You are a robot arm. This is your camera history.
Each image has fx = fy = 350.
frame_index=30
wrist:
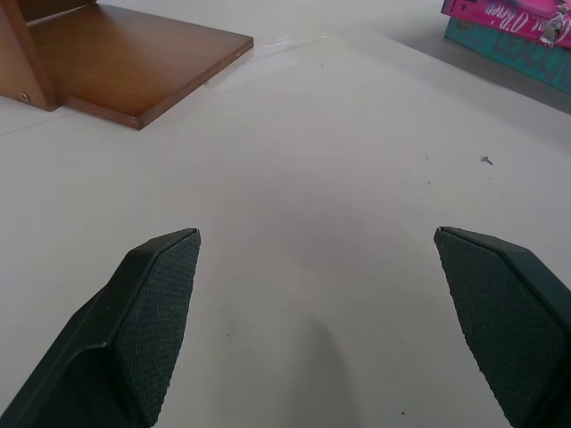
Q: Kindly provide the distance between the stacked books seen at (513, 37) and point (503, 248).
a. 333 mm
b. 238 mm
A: a. 333 mm
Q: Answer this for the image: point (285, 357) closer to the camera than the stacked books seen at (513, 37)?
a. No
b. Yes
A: b. Yes
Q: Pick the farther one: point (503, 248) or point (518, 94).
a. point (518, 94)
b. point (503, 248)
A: a. point (518, 94)
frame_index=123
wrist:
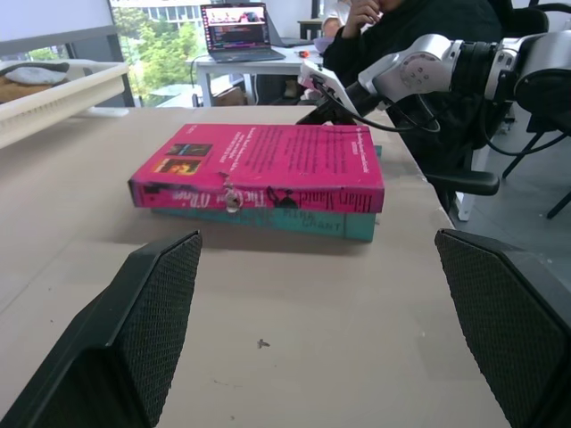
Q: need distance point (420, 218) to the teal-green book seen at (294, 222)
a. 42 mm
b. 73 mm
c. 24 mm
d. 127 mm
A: d. 127 mm
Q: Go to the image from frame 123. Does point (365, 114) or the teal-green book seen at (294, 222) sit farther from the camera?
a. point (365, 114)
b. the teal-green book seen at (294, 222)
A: a. point (365, 114)
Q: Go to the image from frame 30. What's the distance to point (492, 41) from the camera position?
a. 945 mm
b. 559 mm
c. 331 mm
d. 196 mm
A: c. 331 mm
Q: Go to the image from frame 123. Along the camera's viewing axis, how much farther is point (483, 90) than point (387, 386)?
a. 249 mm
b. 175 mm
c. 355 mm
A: b. 175 mm
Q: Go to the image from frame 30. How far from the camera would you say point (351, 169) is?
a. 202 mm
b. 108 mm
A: a. 202 mm
